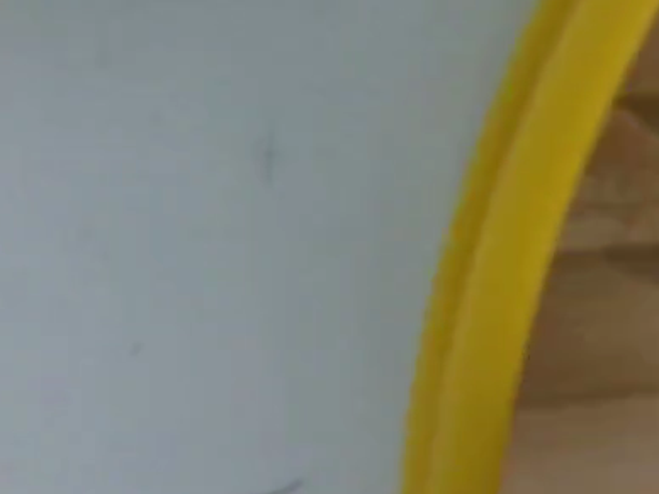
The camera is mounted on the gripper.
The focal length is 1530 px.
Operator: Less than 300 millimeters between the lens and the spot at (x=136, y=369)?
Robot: Yep.
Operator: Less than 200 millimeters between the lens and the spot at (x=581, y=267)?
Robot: Yep.
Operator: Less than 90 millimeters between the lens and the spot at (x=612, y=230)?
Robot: Nope.
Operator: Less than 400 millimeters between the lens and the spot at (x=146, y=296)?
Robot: Yep.
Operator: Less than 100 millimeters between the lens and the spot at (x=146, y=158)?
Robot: Nope.
